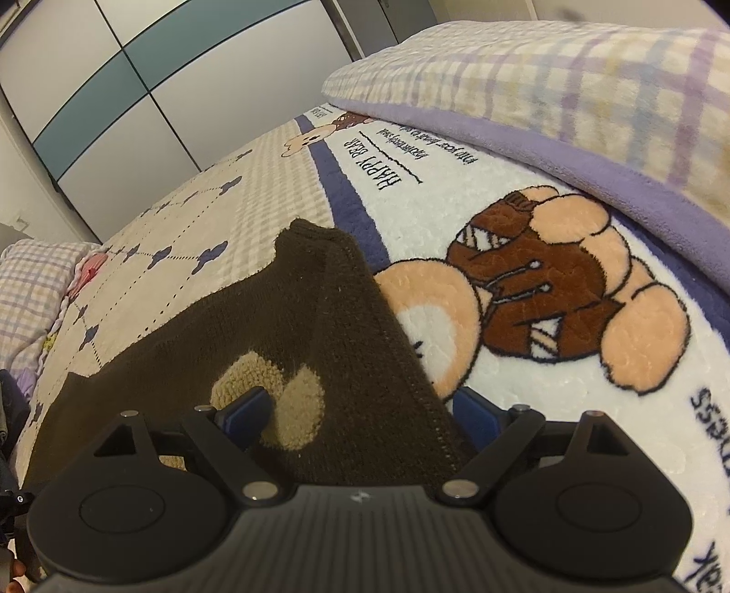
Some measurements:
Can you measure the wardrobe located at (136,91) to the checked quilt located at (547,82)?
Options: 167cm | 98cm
167cm
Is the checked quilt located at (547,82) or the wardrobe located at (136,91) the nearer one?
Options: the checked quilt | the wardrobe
the checked quilt
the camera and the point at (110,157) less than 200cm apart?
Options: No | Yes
Yes
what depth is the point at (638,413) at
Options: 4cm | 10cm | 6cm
10cm
